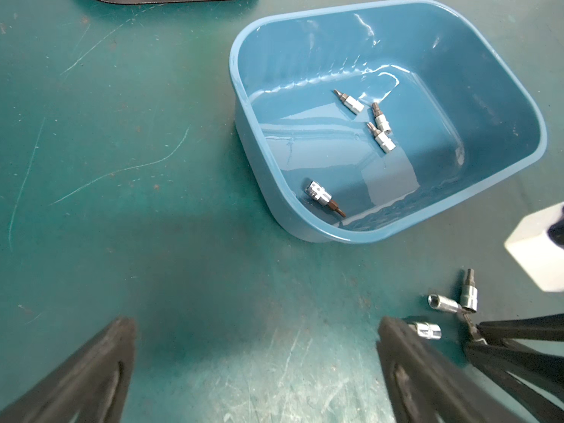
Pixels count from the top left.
* **Camera frame vertical offset sign from the gripper axis for the blue storage box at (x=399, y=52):** Up
* **gripper lateral delta to the blue storage box:** 14.9 cm right
* **the blue storage box depth along approach from the jaw tips:** 23.8 cm
